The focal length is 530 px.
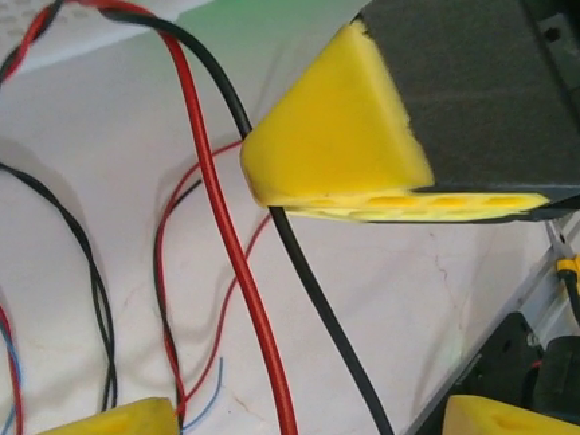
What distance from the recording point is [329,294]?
0.44 m

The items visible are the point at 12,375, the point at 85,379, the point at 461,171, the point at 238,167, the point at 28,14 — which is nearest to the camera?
the point at 461,171

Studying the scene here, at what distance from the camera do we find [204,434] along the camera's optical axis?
1.185 ft

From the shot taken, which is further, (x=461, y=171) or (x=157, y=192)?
(x=157, y=192)

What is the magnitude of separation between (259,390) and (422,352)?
0.544 feet

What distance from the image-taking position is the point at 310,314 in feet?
1.39

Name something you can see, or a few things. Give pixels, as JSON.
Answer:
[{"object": "cables", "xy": [223, 230]}]

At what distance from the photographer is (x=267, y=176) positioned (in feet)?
0.36

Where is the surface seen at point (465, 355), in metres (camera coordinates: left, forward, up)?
(-0.168, 0.499, -0.132)

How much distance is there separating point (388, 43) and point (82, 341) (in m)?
0.30

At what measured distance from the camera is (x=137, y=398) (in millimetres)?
345

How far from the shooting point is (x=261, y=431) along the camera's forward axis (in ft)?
1.25

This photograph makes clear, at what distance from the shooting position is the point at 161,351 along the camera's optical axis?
36.0 centimetres

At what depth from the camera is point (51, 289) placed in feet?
1.10

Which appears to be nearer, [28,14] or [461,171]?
[461,171]

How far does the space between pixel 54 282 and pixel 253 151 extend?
0.27 meters

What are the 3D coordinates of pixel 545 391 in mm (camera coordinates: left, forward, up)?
(-194, 392, -132)
